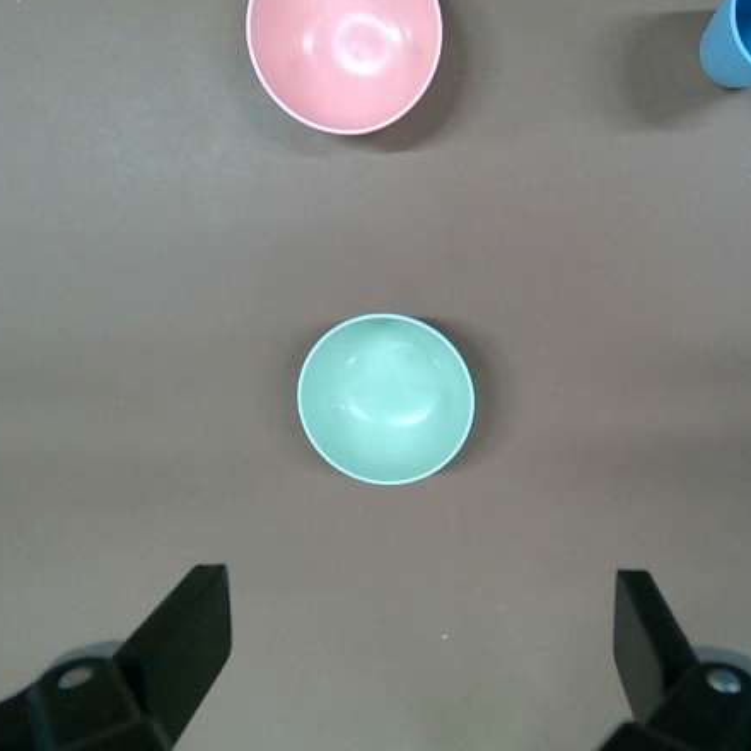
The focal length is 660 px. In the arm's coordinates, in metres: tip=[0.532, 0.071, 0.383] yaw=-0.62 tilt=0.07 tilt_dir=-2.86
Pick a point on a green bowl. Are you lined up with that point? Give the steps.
Green bowl: at (386, 393)
Going straight down, the gripper lands at: (475, 336)
Gap right in the picture ≈ -0.073 m
Gap up in the picture ≈ -0.046 m
Picture right, in the arm's axes = (cos(yaw), sin(yaw)) = (cos(-0.62), sin(-0.62)) = (0.814, -0.581)
Picture up, in the arm's axes = (-sin(yaw), cos(yaw)) = (0.581, 0.814)
Move = gap right × picture right + gap up × picture up = -0.073 × (0.814, -0.581) + (-0.046) × (0.581, 0.814) = (-0.086, 0.005) m
Target = tip + move = (0.532, 0.071) + (-0.086, 0.005) = (0.446, 0.076) m
Length of the move = √((-0.086)² + 0.005²) = 0.086 m
Lined up (within 0.02 m)? 0.086 ≥ 0.02, so no
